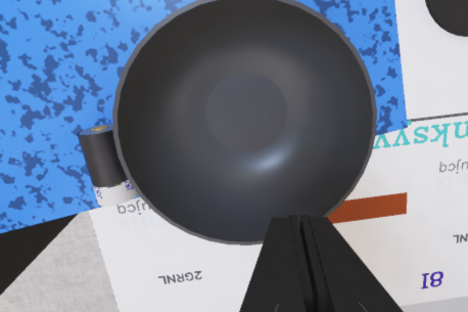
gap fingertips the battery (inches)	7.5
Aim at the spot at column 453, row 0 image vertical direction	up
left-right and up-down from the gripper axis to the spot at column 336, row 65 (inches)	1.8 to the right; 1.2 up
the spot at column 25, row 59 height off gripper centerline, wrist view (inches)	1.2 up
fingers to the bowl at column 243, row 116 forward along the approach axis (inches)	6.7
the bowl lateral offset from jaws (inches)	1.0 to the left
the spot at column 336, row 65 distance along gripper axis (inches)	5.6
